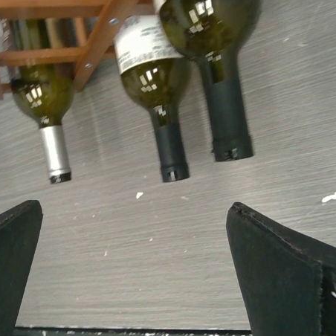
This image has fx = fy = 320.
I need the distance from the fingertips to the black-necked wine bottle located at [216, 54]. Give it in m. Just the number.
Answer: 0.137
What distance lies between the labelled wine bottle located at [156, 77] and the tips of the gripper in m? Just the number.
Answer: 0.187
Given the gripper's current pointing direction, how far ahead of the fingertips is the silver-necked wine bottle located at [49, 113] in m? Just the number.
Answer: 0.214
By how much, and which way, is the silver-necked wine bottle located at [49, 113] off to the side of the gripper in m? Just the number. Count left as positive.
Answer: 0.101
